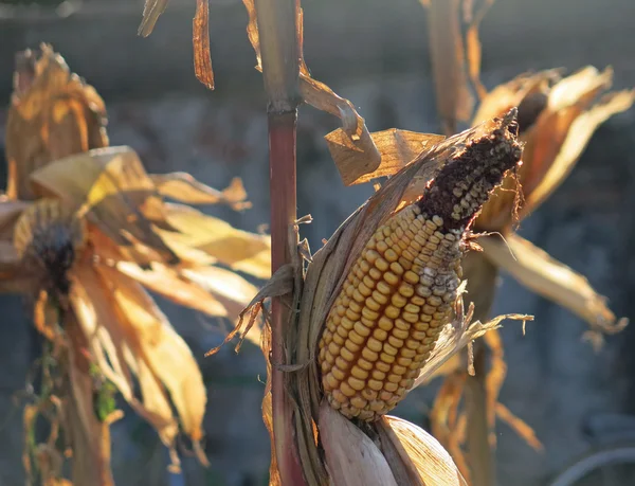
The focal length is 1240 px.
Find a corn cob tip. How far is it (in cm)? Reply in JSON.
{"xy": [473, 174], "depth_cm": 51.5}
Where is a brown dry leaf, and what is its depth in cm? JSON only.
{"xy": [161, 351], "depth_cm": 88.7}
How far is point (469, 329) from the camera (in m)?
0.639
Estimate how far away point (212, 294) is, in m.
0.885
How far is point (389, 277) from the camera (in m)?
0.547
